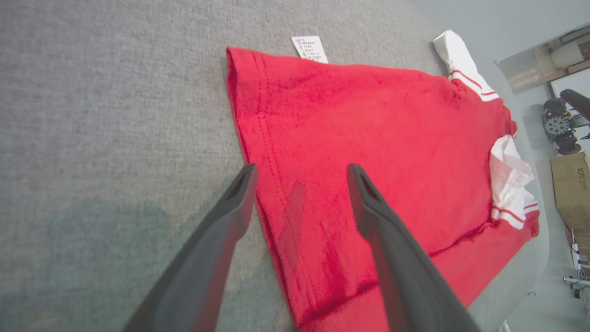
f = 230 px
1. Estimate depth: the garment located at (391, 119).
19.1 centimeters.
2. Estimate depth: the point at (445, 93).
24.0 centimeters.
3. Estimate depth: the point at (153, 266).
9.3 centimeters.
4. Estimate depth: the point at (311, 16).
16.9 centimeters.
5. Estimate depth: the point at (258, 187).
12.1 centimeters.
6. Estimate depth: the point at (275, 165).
12.9 centimeters.
